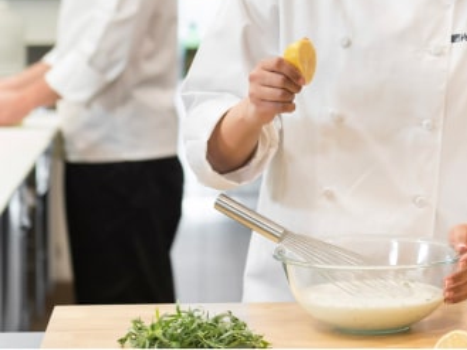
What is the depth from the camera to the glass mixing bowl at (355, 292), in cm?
219.5
